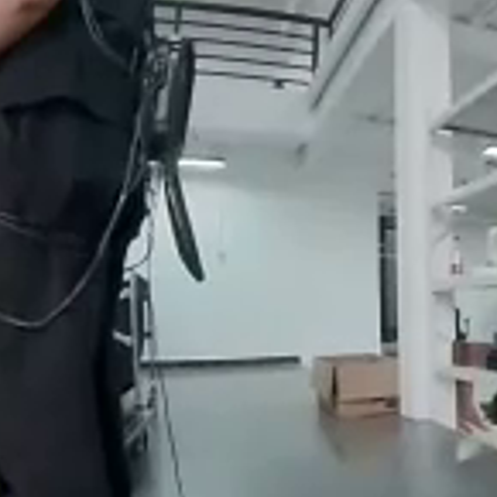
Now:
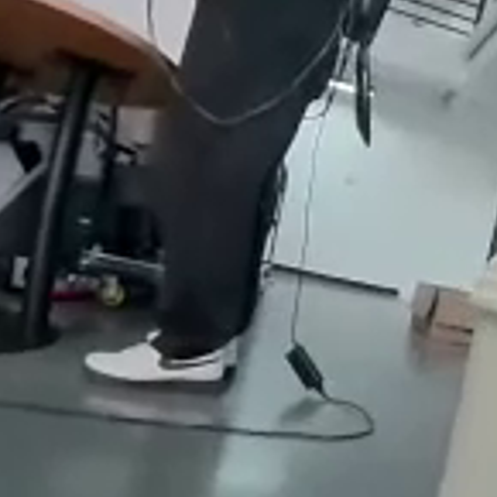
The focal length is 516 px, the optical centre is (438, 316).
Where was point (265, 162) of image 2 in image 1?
[91, 343]
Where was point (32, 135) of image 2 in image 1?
out of view
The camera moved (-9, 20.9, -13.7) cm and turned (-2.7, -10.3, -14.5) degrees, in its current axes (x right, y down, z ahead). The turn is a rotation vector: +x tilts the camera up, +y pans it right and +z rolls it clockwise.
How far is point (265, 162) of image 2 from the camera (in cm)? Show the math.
Match in image 1: (91, 343)
Lens distortion: too large to triangulate
Estimated depth ≈ 108.2 cm
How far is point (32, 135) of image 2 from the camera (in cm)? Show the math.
Match in image 1: out of view, so can't triangulate
Estimated depth ≈ 150.3 cm
